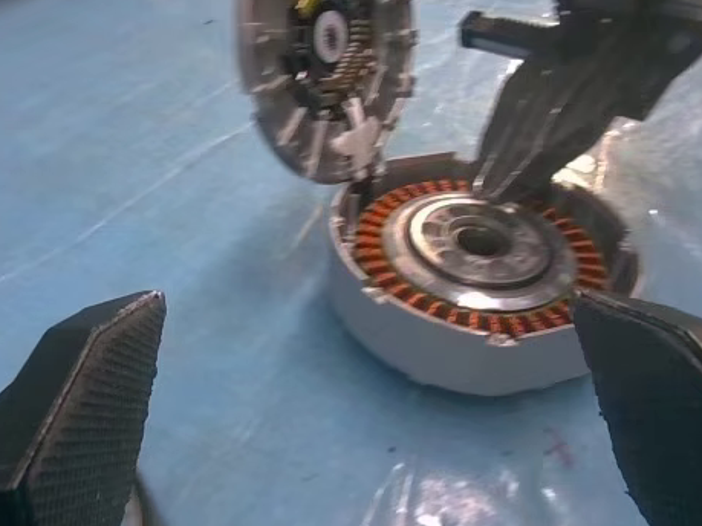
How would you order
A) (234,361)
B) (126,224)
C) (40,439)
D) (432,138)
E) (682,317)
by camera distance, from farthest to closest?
(432,138) → (126,224) → (234,361) → (682,317) → (40,439)

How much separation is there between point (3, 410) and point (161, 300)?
37mm

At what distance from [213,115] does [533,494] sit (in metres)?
0.241

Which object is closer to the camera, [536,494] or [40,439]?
[40,439]

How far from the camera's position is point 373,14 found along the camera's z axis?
0.204 metres

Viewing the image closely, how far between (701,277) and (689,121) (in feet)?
0.485

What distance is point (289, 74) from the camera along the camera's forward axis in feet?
0.576

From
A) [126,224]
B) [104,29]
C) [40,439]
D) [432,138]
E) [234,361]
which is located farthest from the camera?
[104,29]

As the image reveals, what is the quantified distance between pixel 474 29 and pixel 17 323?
20.1cm

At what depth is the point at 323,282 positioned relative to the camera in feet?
0.720

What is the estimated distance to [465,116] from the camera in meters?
0.331

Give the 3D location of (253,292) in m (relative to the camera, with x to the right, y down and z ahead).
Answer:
(-0.035, 0.011, 0.212)

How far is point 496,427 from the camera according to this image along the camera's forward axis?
0.577 ft

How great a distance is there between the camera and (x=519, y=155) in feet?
0.594

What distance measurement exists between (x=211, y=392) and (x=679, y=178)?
24.5cm

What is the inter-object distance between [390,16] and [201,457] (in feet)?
0.519

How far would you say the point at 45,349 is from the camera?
75 millimetres

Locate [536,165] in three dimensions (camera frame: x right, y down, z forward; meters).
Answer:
(0.054, -0.029, 0.181)

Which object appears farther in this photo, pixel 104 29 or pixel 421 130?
pixel 104 29

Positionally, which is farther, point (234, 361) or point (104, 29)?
point (104, 29)

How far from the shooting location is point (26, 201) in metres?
0.246

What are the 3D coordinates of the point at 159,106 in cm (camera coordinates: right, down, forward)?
(-10.4, -8.6, 31.9)

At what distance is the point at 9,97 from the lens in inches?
12.71
